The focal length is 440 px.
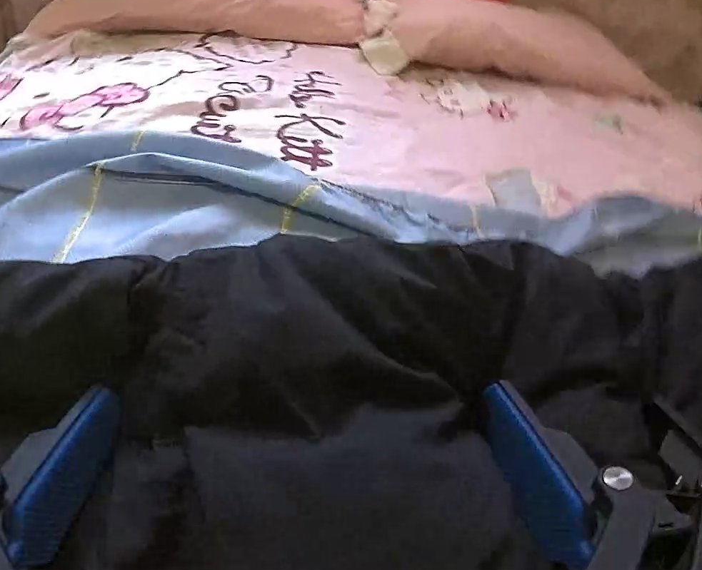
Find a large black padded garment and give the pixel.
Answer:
(298, 337)

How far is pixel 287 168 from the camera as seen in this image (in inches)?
12.97

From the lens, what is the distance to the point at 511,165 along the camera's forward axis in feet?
1.48

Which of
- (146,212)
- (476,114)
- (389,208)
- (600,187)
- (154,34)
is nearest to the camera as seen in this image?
(146,212)

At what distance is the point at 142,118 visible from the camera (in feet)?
1.31

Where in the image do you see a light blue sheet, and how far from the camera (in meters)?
(12, 209), 0.267 meters

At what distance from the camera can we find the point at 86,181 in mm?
298

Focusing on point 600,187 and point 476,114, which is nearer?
point 600,187

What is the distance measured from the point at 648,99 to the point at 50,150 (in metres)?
1.09

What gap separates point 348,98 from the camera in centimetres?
50.6

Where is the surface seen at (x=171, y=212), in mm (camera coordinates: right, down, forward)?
(-129, -52, 299)

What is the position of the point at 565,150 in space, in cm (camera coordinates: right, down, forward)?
(28.2, -16.8, 50.7)

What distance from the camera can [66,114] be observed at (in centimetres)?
40.0

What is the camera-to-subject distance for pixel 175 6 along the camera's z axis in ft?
1.98

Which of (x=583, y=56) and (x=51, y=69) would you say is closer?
(x=51, y=69)

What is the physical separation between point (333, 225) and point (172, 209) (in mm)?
120

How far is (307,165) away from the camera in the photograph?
0.38m

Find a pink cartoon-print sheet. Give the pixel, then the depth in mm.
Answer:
[405,123], 479 mm

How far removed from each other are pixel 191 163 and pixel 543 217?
314mm

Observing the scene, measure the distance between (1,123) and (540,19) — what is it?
3.179ft
